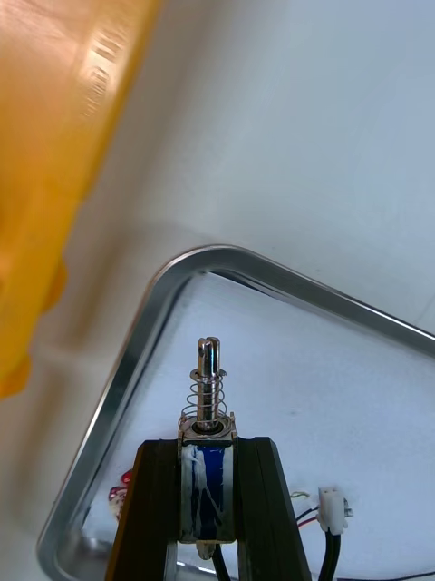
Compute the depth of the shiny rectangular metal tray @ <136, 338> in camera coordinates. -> approximately 185 millimeters
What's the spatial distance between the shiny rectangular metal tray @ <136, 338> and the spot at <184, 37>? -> approximately 152 millimeters
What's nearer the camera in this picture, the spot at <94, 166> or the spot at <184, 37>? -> the spot at <94, 166>
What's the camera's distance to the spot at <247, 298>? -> approximately 211 millimeters
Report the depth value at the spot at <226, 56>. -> approximately 177 millimeters
